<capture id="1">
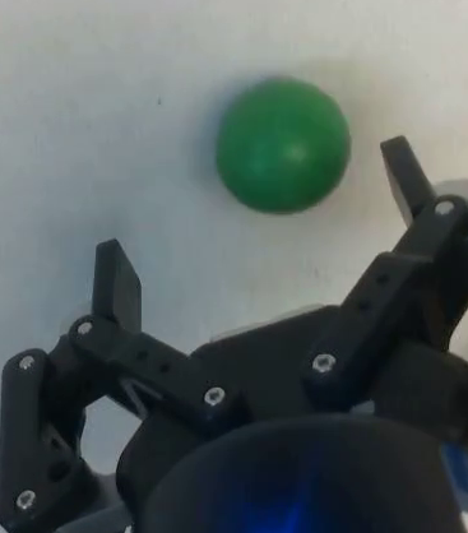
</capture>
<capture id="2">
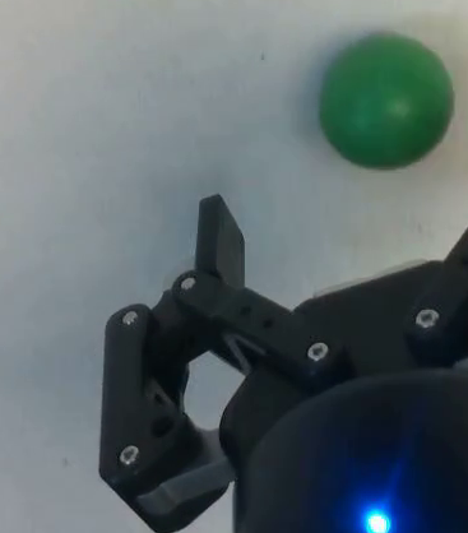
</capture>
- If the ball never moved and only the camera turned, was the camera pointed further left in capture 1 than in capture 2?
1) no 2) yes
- 1) no
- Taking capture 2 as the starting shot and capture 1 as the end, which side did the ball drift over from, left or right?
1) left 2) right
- 2) right
